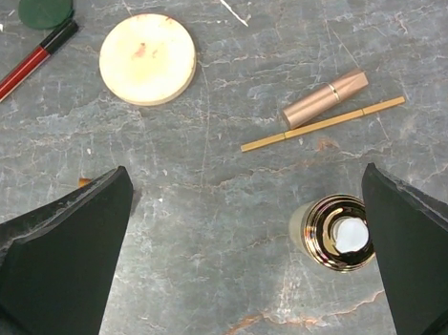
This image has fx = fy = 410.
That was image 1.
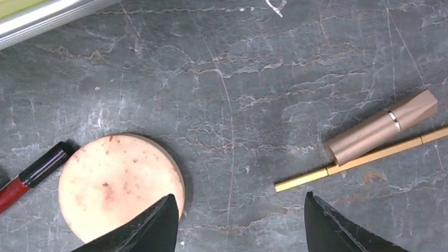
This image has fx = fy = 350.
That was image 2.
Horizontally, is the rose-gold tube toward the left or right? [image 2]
right
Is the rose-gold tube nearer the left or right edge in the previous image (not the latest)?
right
